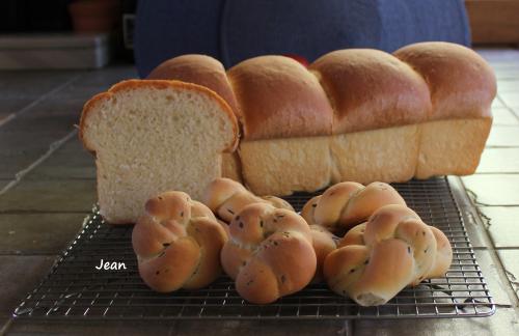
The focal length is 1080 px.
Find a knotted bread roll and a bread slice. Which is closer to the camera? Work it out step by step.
Knotted bread roll: pixel (386, 256), depth ≈ 68.9 cm
Bread slice: pixel (155, 142), depth ≈ 84.9 cm
Compare the depths: 68.9 < 84.9
Answer: knotted bread roll
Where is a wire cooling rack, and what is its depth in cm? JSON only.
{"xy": [222, 298], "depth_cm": 71.8}
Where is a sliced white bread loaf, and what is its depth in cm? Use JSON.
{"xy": [350, 114], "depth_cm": 89.6}
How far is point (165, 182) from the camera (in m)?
0.862
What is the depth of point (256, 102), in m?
0.881
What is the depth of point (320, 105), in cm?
89.2
